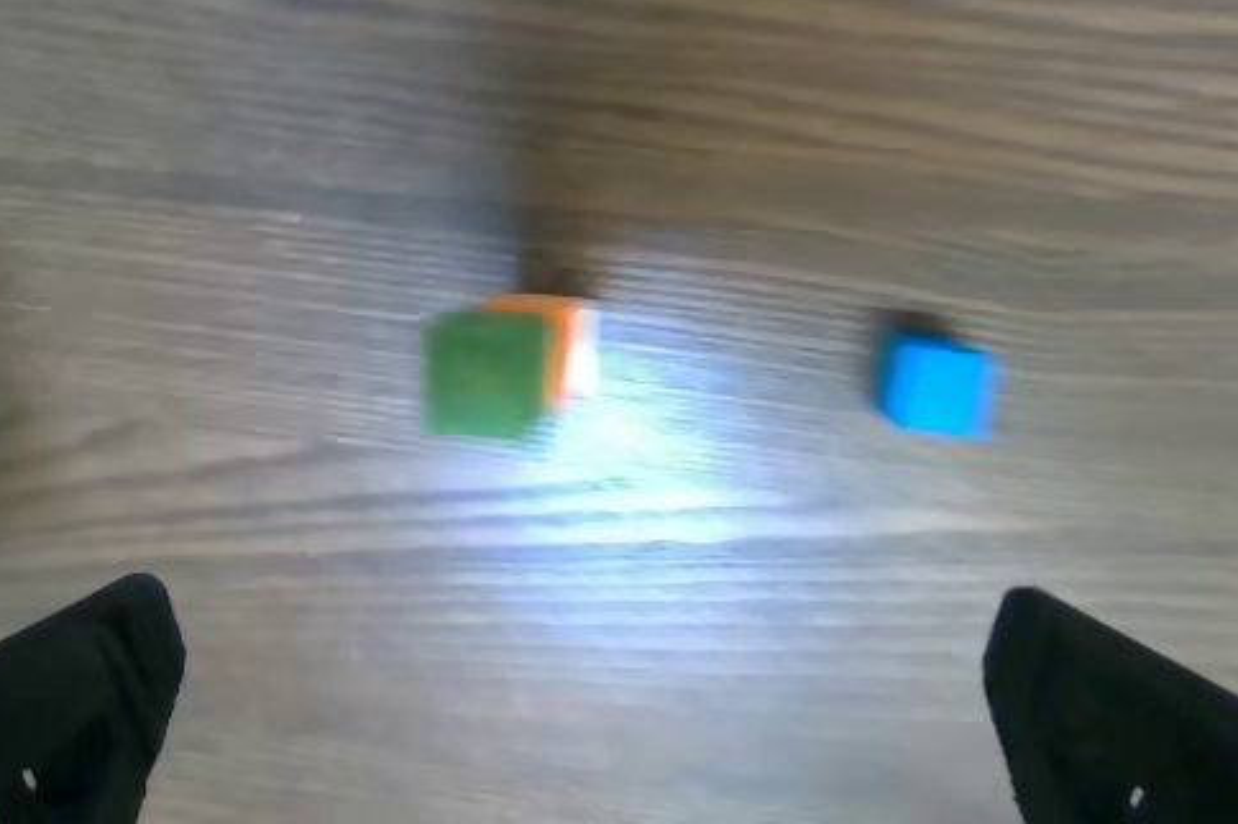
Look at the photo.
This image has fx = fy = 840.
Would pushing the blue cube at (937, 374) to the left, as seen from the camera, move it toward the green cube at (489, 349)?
yes
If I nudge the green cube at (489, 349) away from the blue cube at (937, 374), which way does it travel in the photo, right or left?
left
